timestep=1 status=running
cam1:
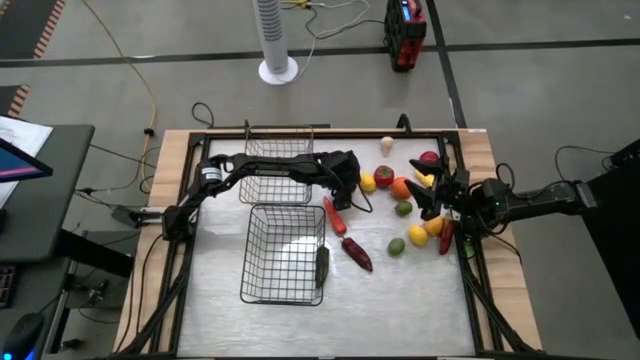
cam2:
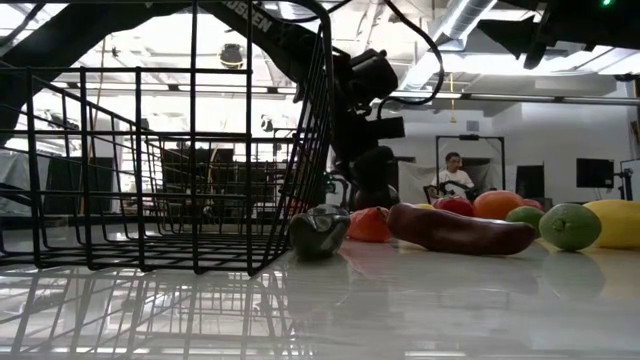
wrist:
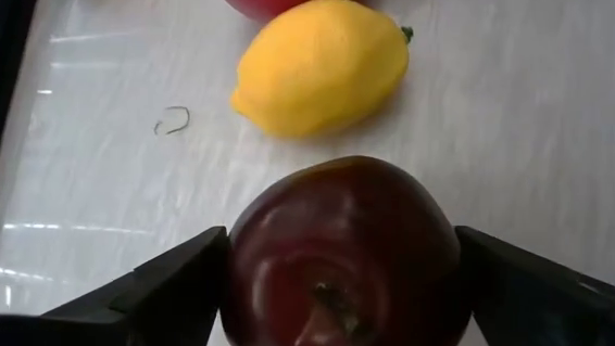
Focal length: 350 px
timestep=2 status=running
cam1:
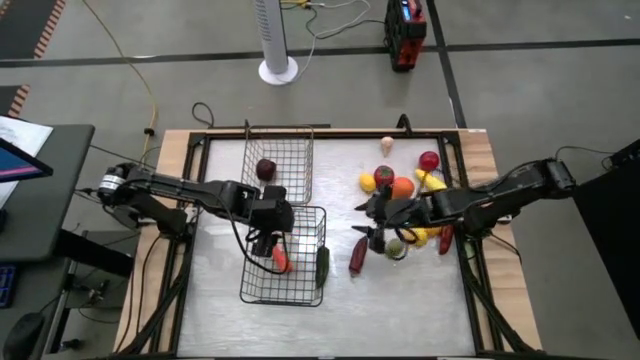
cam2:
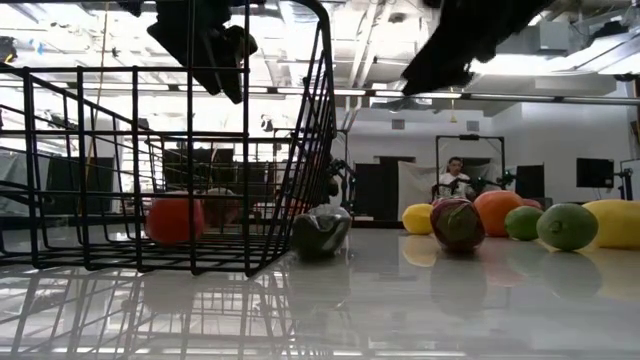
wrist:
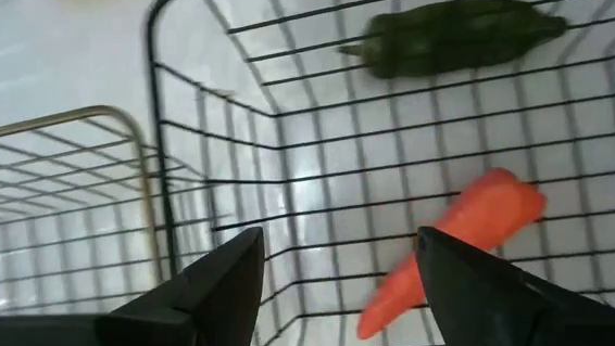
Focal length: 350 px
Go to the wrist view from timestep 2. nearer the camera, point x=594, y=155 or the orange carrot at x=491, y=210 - The orange carrot at x=491, y=210
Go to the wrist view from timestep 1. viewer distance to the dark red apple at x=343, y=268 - 7.6 cm
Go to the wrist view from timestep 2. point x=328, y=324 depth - 26.0 cm
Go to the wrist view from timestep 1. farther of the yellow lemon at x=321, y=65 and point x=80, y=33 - Point x=80, y=33
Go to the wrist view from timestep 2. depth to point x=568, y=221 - 23.7 cm
